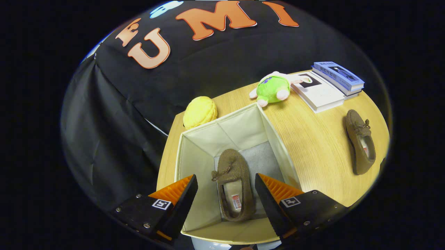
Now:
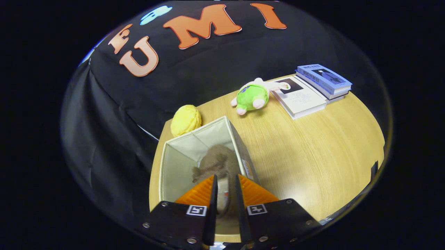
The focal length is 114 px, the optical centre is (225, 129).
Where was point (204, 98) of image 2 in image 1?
[216, 92]
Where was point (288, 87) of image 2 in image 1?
[310, 81]
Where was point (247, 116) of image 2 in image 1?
[268, 109]
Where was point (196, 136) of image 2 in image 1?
[221, 126]
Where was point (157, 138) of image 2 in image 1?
[165, 133]
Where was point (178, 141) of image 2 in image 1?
[198, 131]
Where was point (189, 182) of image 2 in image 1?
[208, 180]
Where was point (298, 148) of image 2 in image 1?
[322, 141]
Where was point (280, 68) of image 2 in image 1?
[295, 63]
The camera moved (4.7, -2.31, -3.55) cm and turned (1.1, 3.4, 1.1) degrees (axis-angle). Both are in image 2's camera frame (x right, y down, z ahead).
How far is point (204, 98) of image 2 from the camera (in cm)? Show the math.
In image 1: (216, 92)
Lens distortion: too large to triangulate
Estimated depth ≈ 71.7 cm
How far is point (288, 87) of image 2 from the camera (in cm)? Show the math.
In image 1: (310, 81)
Lens distortion: too large to triangulate
Estimated depth ≈ 33.0 cm
